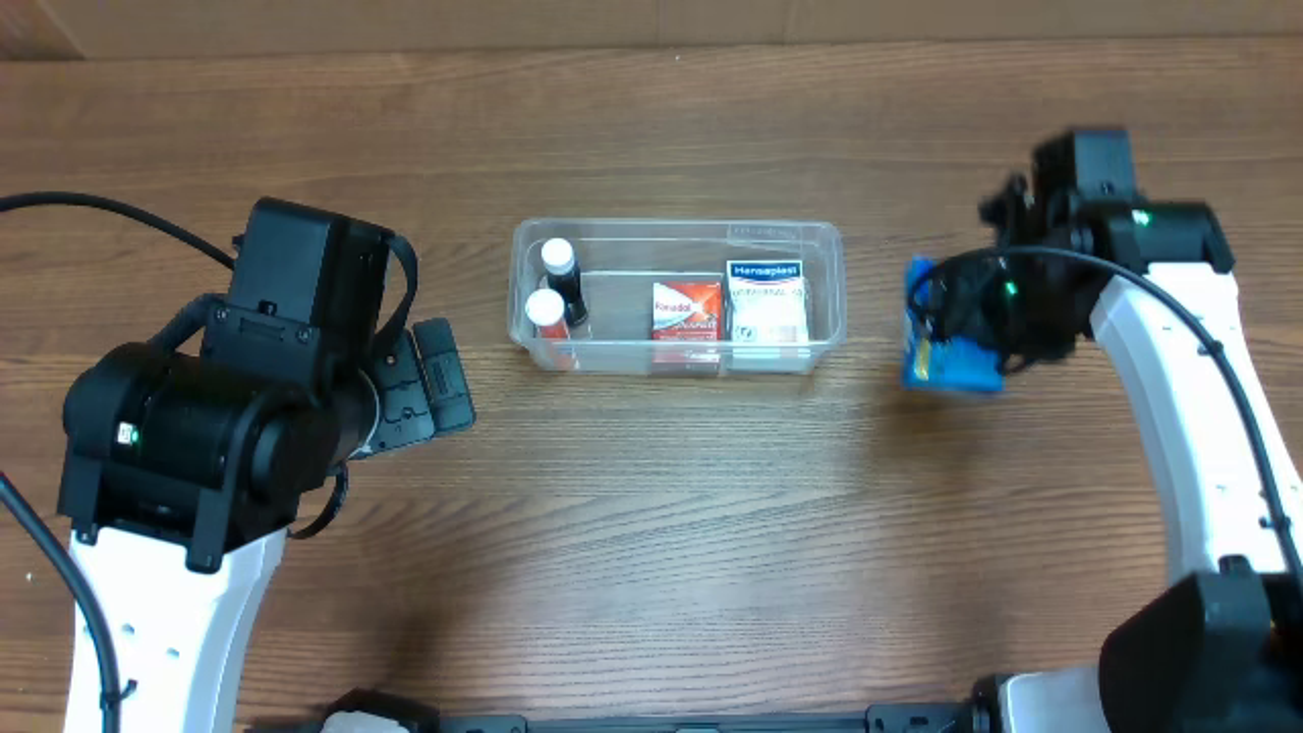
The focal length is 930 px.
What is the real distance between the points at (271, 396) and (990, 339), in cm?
53.2
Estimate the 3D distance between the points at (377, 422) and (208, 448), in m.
0.172
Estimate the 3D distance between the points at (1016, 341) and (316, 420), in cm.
51.7
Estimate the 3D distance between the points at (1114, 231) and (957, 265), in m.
0.180
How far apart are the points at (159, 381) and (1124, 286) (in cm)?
47.4
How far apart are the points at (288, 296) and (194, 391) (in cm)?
6.7
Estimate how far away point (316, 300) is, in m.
0.399
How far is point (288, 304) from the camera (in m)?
0.392
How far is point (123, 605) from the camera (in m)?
0.340
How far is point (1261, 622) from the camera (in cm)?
40.3
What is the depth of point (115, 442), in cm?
33.6
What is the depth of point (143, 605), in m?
0.340
